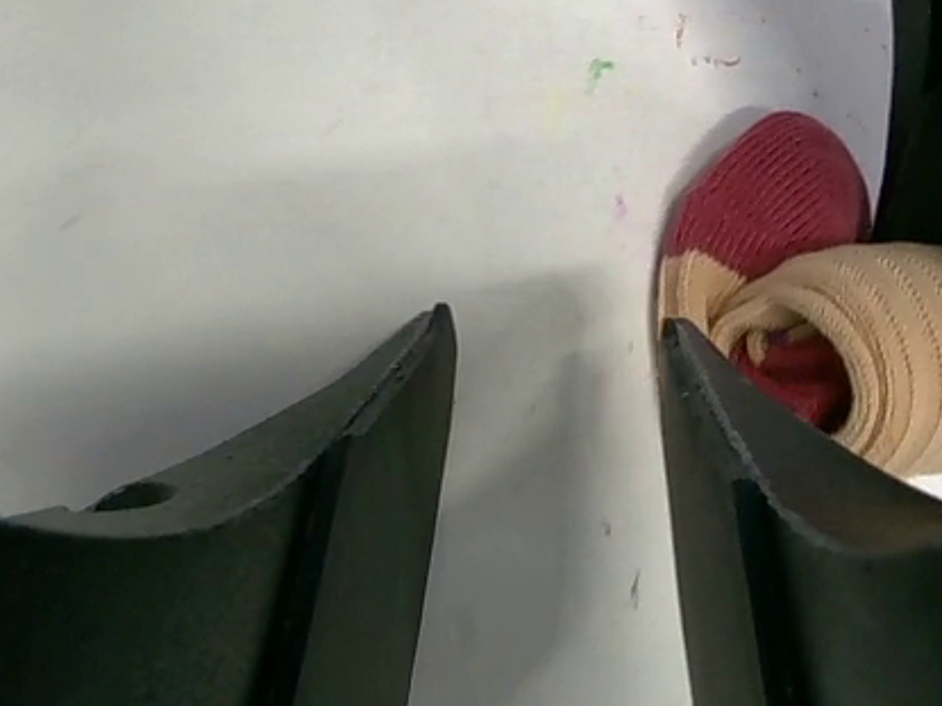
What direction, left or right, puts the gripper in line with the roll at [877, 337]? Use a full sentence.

Relative to the gripper, the roll at [877, 337] is on the right.

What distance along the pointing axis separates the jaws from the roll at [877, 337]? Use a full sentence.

For the fingertips to be even with the roll at [877, 337], the arm must advance 0.9 cm.

